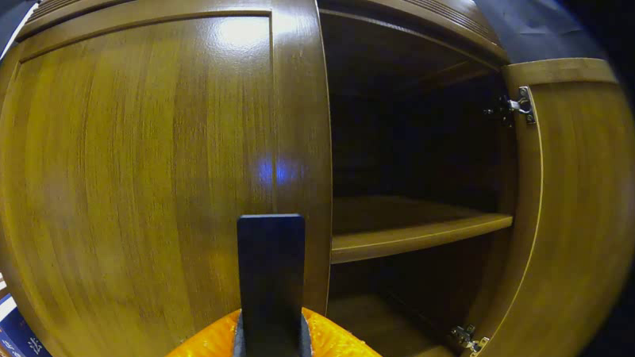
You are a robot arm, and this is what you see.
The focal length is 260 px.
From where the picture was taken, the surface at (x=261, y=349) is about 0.105 m away.
From where the picture was taken, the surface at (x=423, y=216) is about 0.267 m away.
From the lens, the surface at (x=325, y=356) is about 0.077 m away.
The surface at (x=313, y=114) appears at a camera distance of 0.137 m.
Going straight from the surface at (x=393, y=311) to the surface at (x=313, y=114) covers 0.503 m.
The surface at (x=162, y=197) is at a depth of 0.116 m.
